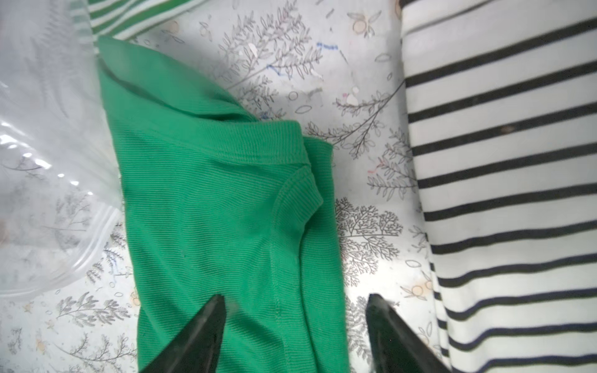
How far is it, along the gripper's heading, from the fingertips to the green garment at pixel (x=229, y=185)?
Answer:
About 6.1 centimeters.
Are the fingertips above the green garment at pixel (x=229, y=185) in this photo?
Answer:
No.
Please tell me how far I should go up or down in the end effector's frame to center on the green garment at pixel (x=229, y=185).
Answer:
2.7 centimeters up.
